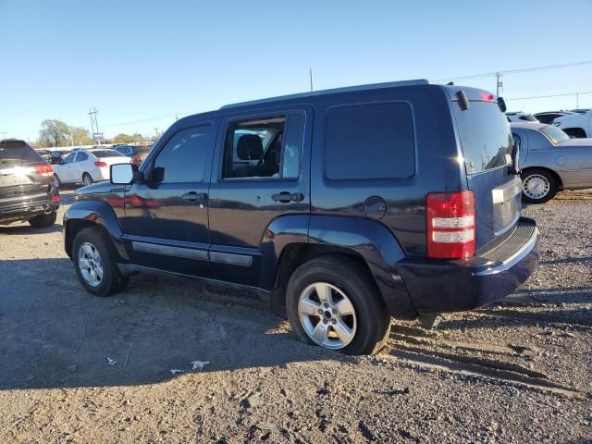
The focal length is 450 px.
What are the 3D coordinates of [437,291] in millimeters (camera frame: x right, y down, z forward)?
(923, 457, 2975)

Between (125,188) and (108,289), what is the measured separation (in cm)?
121

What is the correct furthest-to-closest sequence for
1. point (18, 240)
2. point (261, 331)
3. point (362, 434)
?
point (18, 240) > point (261, 331) > point (362, 434)

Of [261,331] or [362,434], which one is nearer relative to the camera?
[362,434]

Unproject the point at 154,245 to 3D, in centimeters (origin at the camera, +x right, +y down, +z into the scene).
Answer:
(-142, 24, 457)

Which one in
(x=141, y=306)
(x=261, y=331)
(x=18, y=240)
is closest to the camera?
(x=261, y=331)

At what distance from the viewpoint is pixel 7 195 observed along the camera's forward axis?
8633mm

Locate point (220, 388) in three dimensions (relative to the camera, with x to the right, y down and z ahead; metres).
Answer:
(-0.51, 1.14, 3.09)

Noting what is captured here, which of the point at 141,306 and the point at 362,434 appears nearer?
the point at 362,434

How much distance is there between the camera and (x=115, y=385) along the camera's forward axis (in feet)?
10.7

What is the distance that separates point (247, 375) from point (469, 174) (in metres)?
2.06

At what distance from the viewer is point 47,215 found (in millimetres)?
10070

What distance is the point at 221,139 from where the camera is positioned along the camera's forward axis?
4078mm

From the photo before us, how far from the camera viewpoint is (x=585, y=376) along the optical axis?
297 centimetres

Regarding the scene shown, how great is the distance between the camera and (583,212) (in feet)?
26.5

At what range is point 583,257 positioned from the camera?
5.42m

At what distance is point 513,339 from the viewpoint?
11.8 ft

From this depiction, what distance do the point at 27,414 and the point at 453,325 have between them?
3296 millimetres

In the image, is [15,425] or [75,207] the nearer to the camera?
[15,425]

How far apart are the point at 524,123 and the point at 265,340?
845 centimetres

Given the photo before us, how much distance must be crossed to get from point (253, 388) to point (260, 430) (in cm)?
47

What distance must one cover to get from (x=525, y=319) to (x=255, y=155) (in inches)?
109

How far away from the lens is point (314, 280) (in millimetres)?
3434
